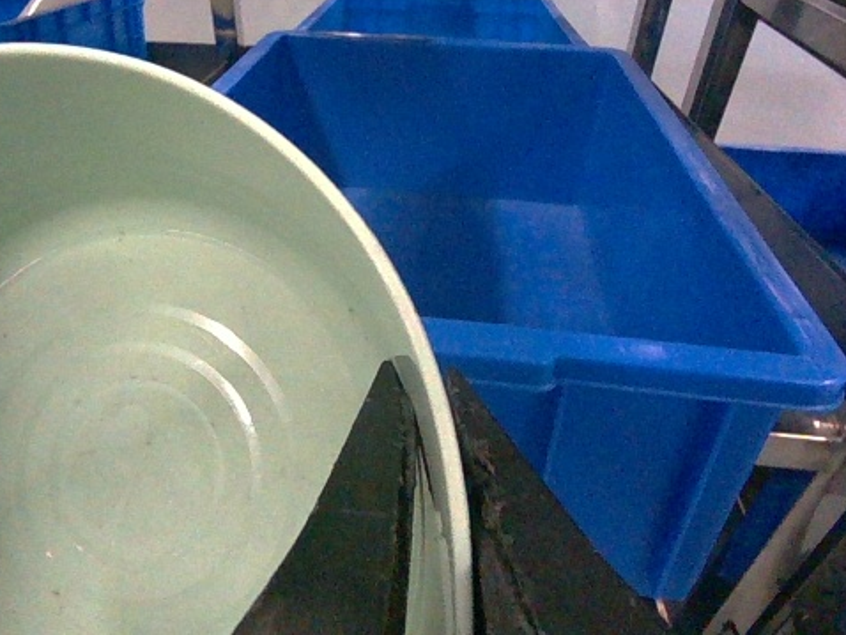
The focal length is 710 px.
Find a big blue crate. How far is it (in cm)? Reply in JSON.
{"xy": [354, 11], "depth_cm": 111.5}
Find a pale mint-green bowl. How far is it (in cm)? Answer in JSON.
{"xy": [87, 324], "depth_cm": 12.1}
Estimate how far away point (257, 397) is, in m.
0.115
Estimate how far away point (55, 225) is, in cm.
11.9
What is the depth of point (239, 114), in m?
0.082
